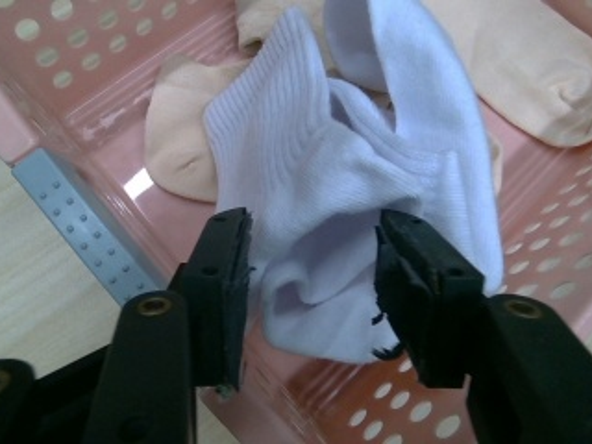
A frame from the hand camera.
**Depth of the point at (178, 63) from the viewer?**
Roughly 19.8 centimetres

**Checking: how far is the point at (73, 91) from my camera right now?**
Roughly 18.2 centimetres

**Which is closer to where the photo was taken from, the point at (450, 330) or the point at (148, 143)?**
The point at (450, 330)

**What's the depth to the point at (121, 291)?**
Roughly 10.3 centimetres

**Give me the range from the camera to the point at (167, 319).**
Roughly 6.5 centimetres

**Estimate the camera's range to the point at (221, 274).**
Roughly 7.3 centimetres

